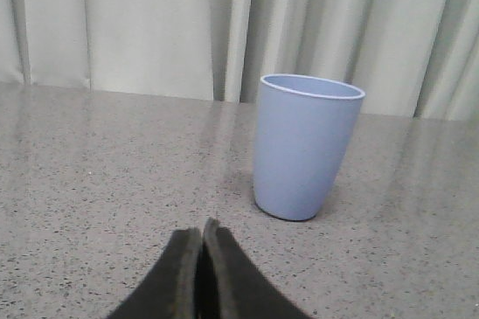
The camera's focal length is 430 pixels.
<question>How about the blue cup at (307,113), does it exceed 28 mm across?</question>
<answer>yes</answer>
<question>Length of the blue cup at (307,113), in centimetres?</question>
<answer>12.2 cm</answer>
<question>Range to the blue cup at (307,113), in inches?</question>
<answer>11.7 in</answer>
